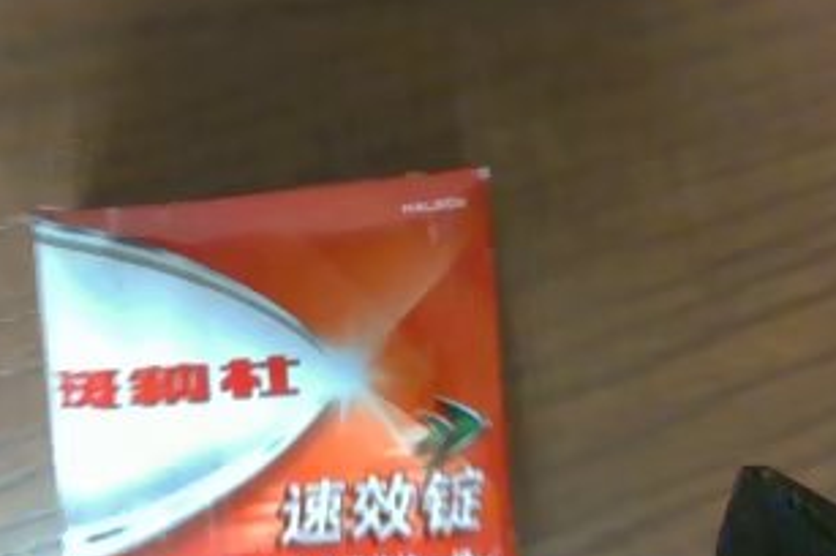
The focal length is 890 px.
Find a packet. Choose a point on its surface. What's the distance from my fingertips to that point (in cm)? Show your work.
Where the fingertips would meet: pixel (287, 536), depth ≈ 9.5 cm
Packet: pixel (270, 322), depth ≈ 12.8 cm
Forward = object depth - fingertip depth = 12.8 - 9.5 = 3.3 cm
Right of the fingertips ≈ -0.2 cm
Down from the fingertips ≈ -1.9 cm
Distance = sqrt(forward^2 + right^2 + down^2) = sqrt(3.3^2 + (-0.2)^2 + (-1.9)^2) = 3.8 cm
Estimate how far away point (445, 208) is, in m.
0.127
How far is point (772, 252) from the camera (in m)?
0.162
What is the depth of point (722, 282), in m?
0.162
